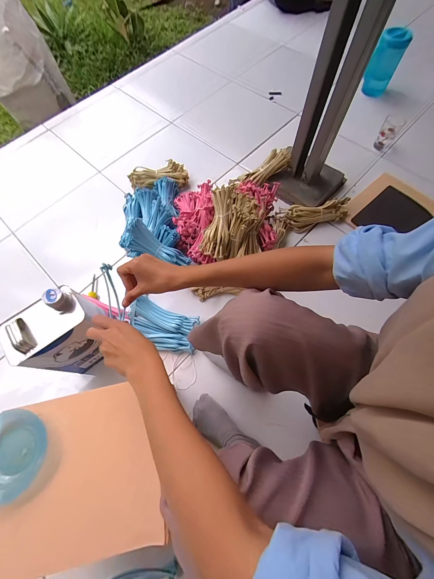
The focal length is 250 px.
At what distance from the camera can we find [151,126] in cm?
115.7

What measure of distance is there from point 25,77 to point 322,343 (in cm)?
164.0

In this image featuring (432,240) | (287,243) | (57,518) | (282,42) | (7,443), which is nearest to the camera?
(432,240)

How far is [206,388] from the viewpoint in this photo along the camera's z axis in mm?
669

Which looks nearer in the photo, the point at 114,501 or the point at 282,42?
the point at 114,501

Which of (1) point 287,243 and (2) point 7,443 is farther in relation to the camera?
(1) point 287,243

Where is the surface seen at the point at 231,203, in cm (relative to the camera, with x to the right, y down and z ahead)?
(4.0, -23.2, 67.1)

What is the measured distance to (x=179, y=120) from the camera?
1257 mm

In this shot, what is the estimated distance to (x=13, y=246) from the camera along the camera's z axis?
35.10 inches

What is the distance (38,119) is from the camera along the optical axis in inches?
51.10

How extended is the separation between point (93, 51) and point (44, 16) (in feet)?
0.97

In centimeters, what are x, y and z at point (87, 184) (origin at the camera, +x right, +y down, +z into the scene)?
(-51.3, -41.4, 98.4)

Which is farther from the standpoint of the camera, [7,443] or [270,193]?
[270,193]

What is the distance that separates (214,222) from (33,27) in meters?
1.29

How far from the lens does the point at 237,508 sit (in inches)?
8.00

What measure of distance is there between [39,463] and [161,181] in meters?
0.82

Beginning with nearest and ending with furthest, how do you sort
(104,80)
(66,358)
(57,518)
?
(57,518) < (66,358) < (104,80)

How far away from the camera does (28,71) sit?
1119 mm

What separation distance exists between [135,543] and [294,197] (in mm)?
934

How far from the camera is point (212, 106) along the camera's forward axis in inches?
46.31

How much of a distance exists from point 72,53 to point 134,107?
84.3 cm

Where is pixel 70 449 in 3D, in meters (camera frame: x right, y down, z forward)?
(-0.227, 0.247, 0.386)

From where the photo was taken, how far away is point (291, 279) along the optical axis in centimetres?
35.0
